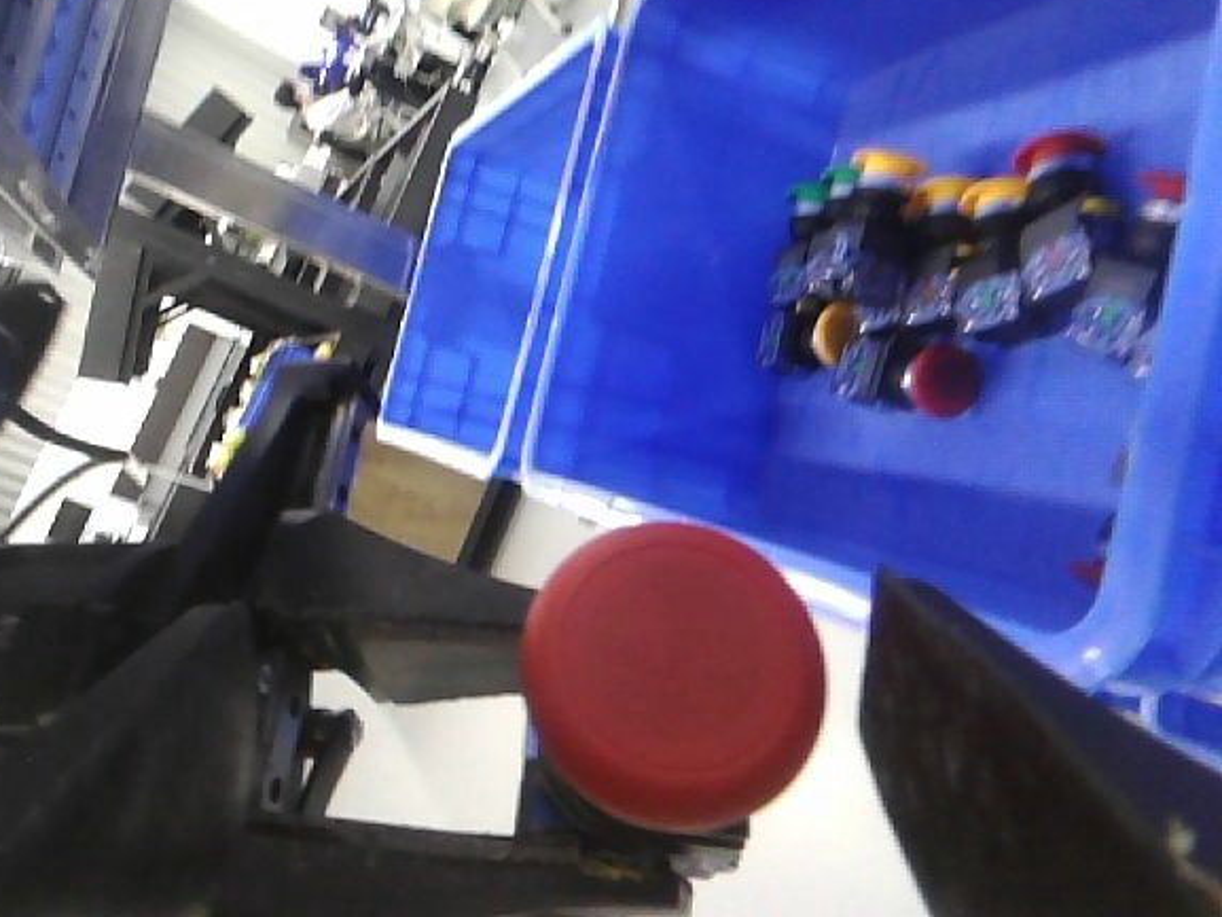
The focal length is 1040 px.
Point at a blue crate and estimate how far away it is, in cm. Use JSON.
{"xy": [494, 250], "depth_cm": 108.3}
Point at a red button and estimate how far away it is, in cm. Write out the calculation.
Location: (674, 674)
Opposite edges: (625, 530), (723, 823)
Size in pixels = √((723 - 625)² + (823 - 530)²) = 309 px
Real size ≈ 3.6 cm
Depth = focal length × real size / size in pixels = 1040 × 3.6 / 309 = 12.1 cm
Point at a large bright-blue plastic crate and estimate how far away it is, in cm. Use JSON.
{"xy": [941, 28], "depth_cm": 59.2}
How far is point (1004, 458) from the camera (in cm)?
49.2
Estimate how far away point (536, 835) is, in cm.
16.0
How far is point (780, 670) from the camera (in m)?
0.126
